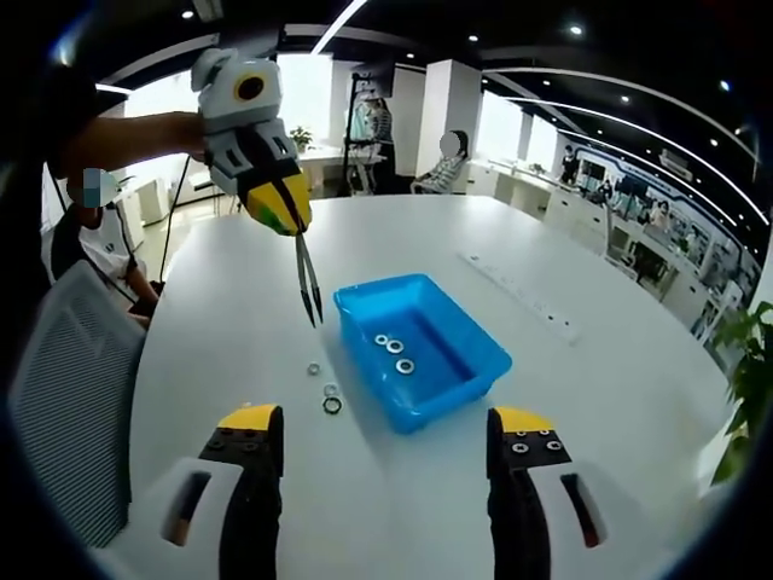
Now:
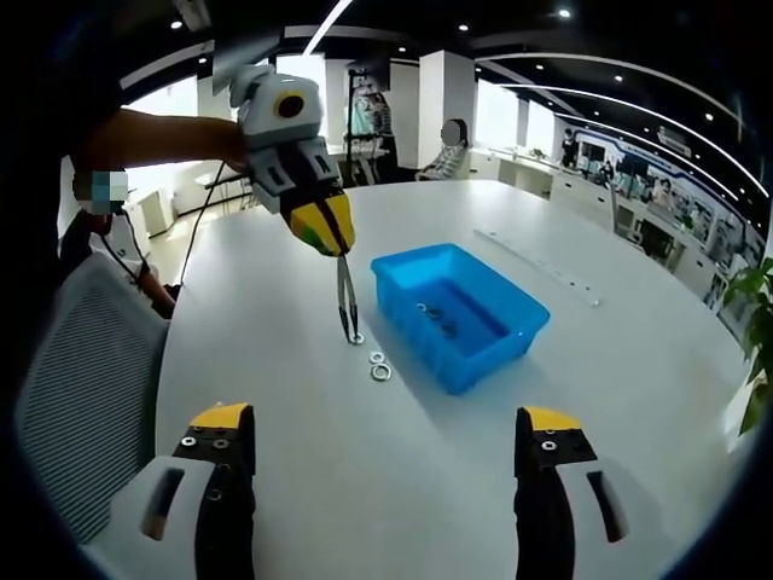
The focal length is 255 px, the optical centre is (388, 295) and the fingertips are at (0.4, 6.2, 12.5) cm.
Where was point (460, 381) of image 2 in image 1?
[406, 426]
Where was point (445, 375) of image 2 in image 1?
[393, 416]
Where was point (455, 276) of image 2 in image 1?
[424, 307]
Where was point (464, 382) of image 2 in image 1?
[413, 426]
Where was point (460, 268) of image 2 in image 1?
[429, 301]
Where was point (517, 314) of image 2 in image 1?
[480, 357]
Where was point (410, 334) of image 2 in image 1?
[366, 369]
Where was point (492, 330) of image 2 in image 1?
[454, 369]
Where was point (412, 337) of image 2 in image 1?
[367, 373]
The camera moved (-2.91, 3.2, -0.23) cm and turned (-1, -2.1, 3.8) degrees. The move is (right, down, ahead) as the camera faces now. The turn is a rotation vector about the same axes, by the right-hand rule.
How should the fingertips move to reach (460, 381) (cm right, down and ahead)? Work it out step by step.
In image 1: (406, 426)
Lens distortion: too large to triangulate
Depth ≈ 18.7 cm
Right of the camera ≈ 5.7 cm
Down from the camera ≈ 6.8 cm
From the fingertips = (right, down, depth) − fingertips = (5.7, 6.8, 18.7) − (0.4, 6.2, 12.5) = (5.3, 0.6, 6.2) cm
Between the fingers? no
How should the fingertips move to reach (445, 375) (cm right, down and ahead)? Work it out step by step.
In image 1: (393, 416)
Lens distortion: small
With the camera's turn undone = (393, 416) rotated by (1, 2.1, -3.8) degrees = (410, 410)
Parallax in x = 410 − 445 = -35 px
Pixels from centre = 410 − 388 = 22 px
Depth = (focal length × move right − pixels from centre × move ahead) / parallax = (255 × (-2.91) − 22 × (-0.23)) / (-35) = (-742.05 − (-5.06)) / (-35) = -736.99 / (-35) = 21.1 cm
Right of the camera ≈ 4.9 cm
Down from the camera ≈ 7.0 cm
From the fingertips = (right, down, depth) − fingertips = (4.9, 7.0, 21.1) − (0.4, 6.2, 12.5) = (4.5, 0.8, 8.6) cm
Between the fingers? no
